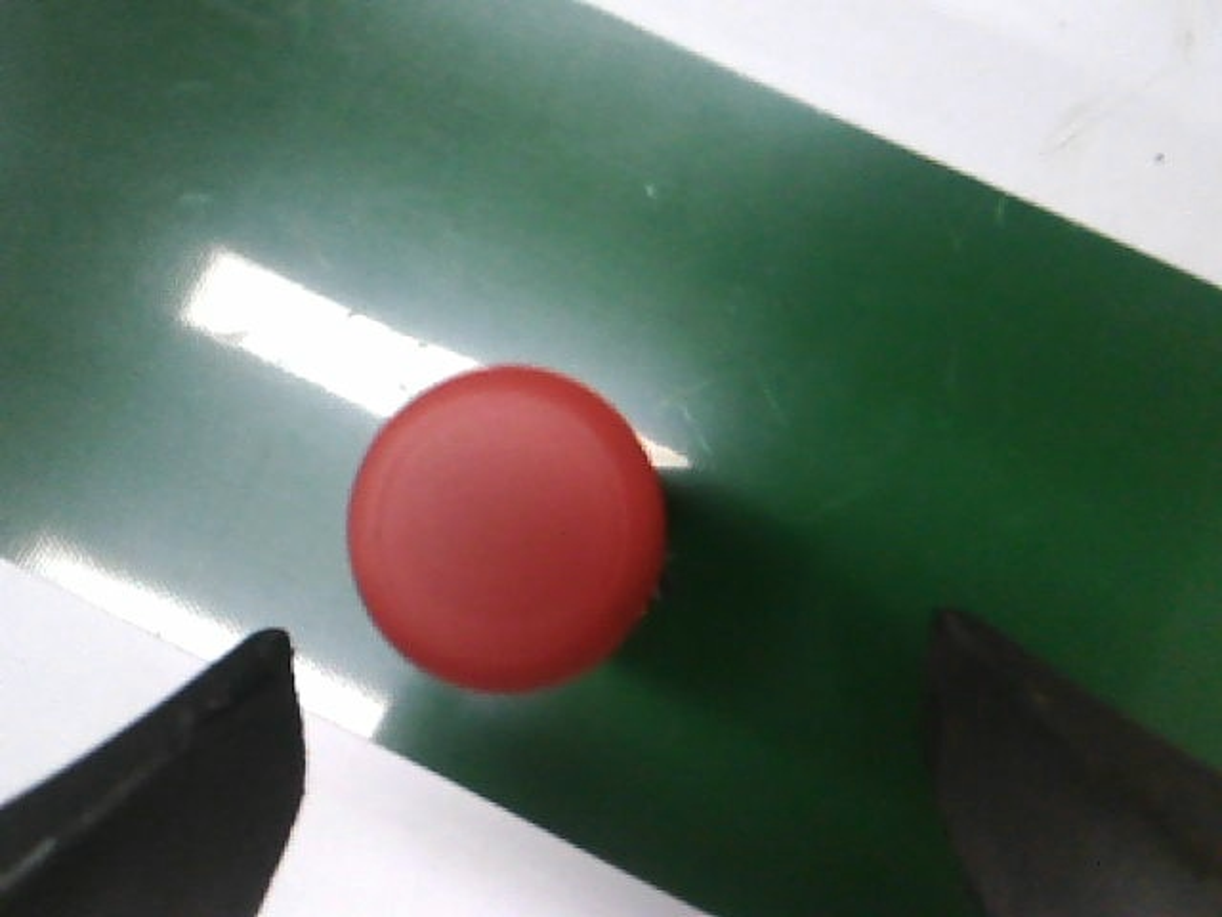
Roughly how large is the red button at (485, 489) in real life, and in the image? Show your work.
True size ~ 3.7 cm
Opposite edges: (435, 388), (577, 673)
Size in pixels = sqrt((577 - 435)**2 + (673 - 388)**2) = 318 px
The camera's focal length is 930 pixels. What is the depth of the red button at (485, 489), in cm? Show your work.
Depth = focal length * true size / size in pixels = 930 * 3.7 / 318 = 10.8 cm
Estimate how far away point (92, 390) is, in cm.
18.3
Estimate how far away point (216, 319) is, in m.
0.184
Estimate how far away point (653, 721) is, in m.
0.177
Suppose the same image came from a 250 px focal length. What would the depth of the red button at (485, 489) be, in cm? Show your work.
Depth = focal length * true size / size in pixels = 250 * 3.7 / 318 = 2.9 cm
